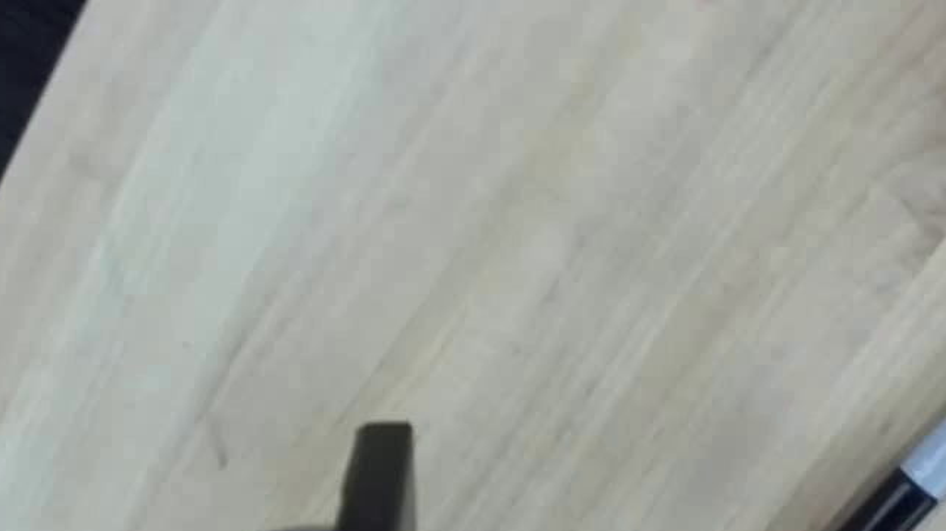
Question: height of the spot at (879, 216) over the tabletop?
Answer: Relative to the tabletop, the height of the spot at (879, 216) is 0 mm.

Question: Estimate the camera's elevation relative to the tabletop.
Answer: The camera is 252 mm above the tabletop.

